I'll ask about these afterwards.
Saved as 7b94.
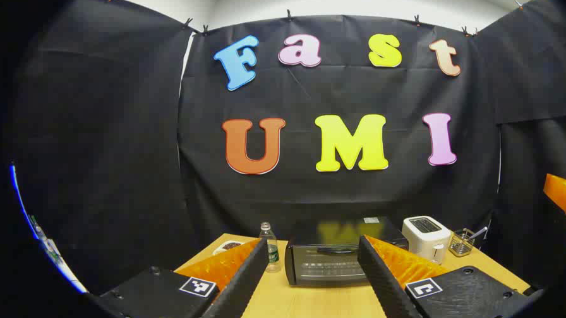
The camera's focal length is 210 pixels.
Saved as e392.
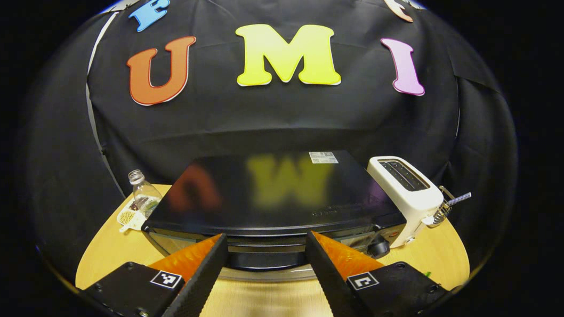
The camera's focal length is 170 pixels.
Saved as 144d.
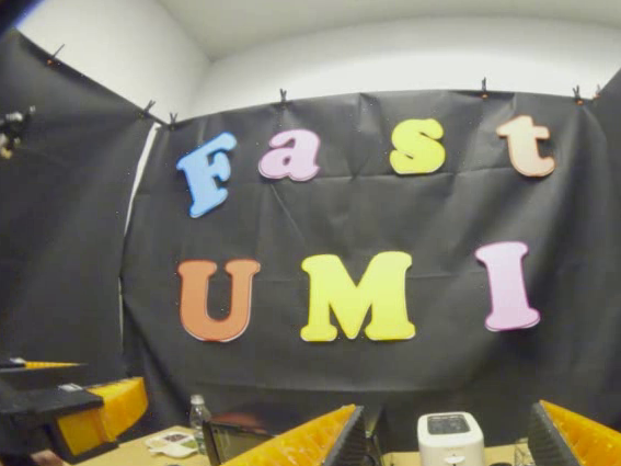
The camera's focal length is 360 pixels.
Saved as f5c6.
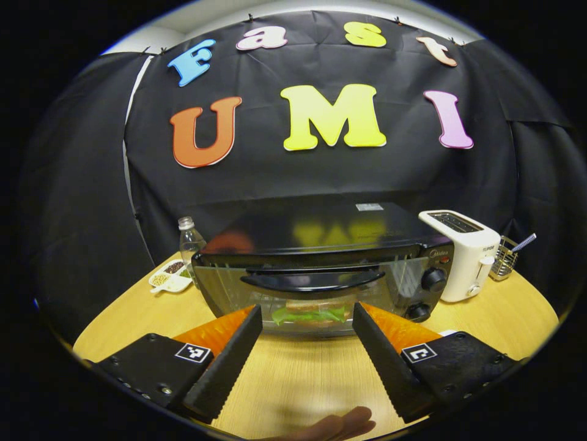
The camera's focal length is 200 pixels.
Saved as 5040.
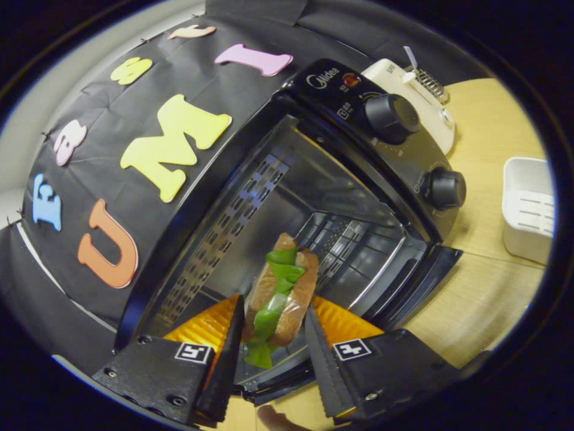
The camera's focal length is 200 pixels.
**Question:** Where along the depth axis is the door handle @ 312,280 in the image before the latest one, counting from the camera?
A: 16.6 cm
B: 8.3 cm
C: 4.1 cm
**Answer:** A

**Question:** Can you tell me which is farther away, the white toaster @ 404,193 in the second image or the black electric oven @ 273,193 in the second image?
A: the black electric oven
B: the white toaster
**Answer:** B

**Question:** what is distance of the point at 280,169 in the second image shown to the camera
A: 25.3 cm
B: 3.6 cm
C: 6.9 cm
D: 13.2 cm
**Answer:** A

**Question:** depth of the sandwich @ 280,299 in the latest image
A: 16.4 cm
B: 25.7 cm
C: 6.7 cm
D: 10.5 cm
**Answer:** D

